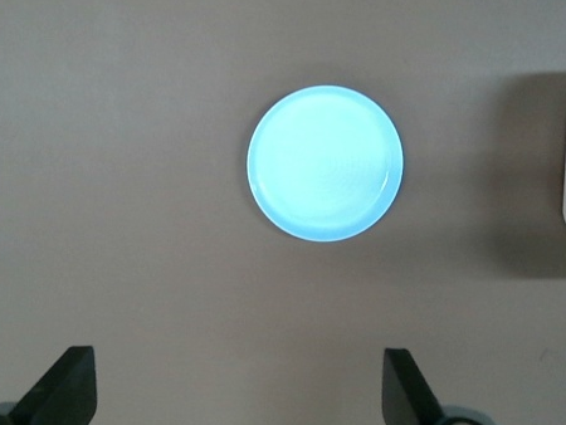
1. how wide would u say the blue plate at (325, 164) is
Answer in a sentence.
The real width of the blue plate at (325, 164) is roughly 185 mm.
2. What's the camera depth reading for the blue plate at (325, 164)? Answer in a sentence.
Relative to the camera, the blue plate at (325, 164) sits at a depth of 598 mm.
